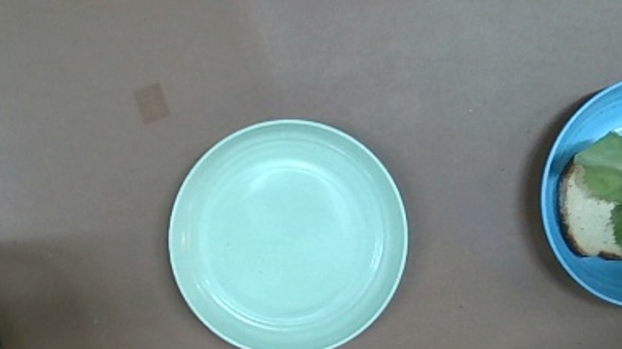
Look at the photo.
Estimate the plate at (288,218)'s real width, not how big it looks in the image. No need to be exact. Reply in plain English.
The real width of the plate at (288,218) is roughly 20 centimetres.

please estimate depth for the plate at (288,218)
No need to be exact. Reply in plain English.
The plate at (288,218) lies at roughly 54 centimetres from the camera.

